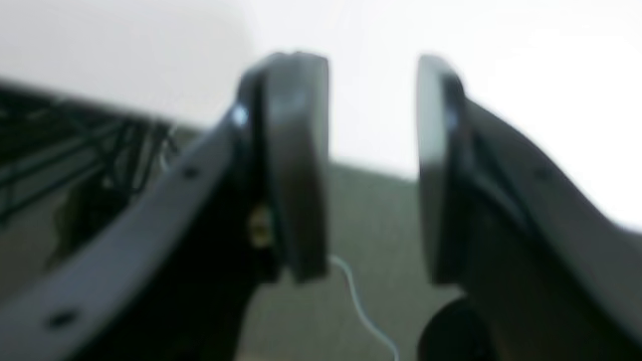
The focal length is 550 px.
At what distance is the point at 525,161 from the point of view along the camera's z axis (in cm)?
8.1

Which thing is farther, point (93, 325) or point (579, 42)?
point (579, 42)

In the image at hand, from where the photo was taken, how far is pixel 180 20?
16.2 centimetres

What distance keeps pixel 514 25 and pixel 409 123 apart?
0.048 meters

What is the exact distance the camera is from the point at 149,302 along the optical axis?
0.216 ft

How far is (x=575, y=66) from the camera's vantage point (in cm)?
17.6

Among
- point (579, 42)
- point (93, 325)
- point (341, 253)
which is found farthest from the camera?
point (341, 253)

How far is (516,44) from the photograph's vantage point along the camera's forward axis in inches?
6.79

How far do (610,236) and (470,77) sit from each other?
0.115 meters

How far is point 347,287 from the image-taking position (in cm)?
95.7

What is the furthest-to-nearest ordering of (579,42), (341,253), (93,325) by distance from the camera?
(341,253), (579,42), (93,325)

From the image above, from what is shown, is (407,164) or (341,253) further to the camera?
(341,253)

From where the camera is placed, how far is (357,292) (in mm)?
959

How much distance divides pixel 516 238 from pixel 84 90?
136 millimetres

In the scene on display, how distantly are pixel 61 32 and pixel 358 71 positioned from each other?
0.087 meters

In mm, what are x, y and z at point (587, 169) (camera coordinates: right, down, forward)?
(94, -4, 185)

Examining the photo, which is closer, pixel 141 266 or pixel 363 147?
pixel 141 266

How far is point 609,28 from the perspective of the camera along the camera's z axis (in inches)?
6.86

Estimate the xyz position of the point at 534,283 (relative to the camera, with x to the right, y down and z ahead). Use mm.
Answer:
(29, 14, 72)

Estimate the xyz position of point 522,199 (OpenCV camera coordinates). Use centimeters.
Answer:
(2.8, 0.3, 7.4)

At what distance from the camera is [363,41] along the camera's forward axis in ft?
0.551

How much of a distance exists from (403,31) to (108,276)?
12.8 centimetres

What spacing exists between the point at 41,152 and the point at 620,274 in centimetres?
53.6
